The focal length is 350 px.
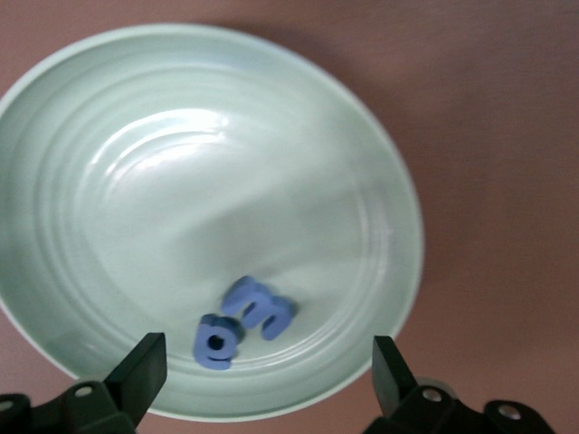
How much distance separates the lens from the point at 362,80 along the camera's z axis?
15.2 centimetres

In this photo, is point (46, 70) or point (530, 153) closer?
point (46, 70)

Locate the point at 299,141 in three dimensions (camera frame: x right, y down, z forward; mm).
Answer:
(3, -36, 158)

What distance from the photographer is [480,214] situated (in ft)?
0.582

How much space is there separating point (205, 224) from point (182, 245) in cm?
1.8

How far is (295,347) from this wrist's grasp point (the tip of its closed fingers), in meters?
0.042

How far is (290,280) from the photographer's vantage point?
188 mm

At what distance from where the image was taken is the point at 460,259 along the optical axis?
18.8 cm

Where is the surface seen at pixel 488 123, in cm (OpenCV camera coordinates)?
(9.0, -4.5, 15.9)

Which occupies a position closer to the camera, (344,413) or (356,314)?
(356,314)

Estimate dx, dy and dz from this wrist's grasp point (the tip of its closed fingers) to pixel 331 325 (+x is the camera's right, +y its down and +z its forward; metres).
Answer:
(0.032, -0.004, 0.030)

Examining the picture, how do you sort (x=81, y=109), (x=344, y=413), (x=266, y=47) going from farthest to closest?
(x=344, y=413) > (x=81, y=109) > (x=266, y=47)

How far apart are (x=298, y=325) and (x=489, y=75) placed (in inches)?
6.10

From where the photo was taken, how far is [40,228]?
0.170 m

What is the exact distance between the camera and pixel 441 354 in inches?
8.47

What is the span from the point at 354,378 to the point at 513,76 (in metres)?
0.161

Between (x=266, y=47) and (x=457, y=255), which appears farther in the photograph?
(x=457, y=255)

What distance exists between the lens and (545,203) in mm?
175

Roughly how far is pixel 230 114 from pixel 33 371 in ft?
0.685

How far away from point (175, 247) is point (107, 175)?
4.7cm

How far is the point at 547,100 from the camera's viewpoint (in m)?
0.155

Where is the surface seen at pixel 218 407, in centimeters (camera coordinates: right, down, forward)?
(-4.3, 10.8, 20.1)

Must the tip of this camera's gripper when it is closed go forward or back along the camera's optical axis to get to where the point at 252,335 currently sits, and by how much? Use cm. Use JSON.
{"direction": "forward", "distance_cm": 3.8}

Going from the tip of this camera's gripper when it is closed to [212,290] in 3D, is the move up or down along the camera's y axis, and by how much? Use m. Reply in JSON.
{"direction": "up", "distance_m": 0.024}

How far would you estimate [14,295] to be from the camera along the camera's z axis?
168 mm

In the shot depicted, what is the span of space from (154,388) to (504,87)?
0.194 metres

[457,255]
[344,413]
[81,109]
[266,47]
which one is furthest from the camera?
[344,413]
